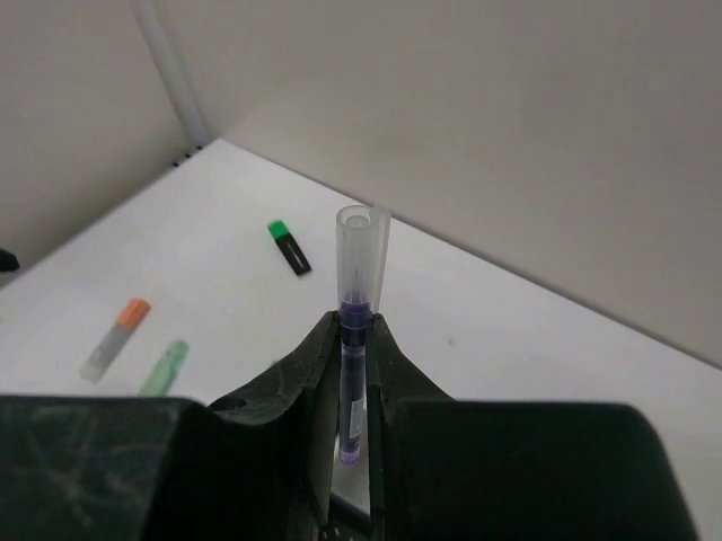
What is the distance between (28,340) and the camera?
1.898 feet

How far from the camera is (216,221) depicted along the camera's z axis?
70.9 cm

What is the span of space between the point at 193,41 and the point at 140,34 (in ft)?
0.285

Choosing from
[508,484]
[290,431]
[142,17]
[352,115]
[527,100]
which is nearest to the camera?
[508,484]

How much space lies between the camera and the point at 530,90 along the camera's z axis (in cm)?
43.6

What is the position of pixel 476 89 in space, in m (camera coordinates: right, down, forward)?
(0.112, -0.189, 0.469)

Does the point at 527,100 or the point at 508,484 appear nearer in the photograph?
the point at 508,484

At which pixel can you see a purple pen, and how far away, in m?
[353, 372], 0.152 m

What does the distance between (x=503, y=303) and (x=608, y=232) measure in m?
0.162

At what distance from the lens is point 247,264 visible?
2.142 feet

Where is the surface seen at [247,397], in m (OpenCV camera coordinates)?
(-0.022, 0.023, 0.080)

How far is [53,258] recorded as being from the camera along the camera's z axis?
0.667 meters

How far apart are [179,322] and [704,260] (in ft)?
2.041

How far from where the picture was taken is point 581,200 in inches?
19.18

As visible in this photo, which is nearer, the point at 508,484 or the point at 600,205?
the point at 508,484

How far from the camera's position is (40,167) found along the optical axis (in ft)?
2.146

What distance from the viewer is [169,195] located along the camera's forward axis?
2.455 feet

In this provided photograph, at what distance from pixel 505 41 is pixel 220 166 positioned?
0.550 m
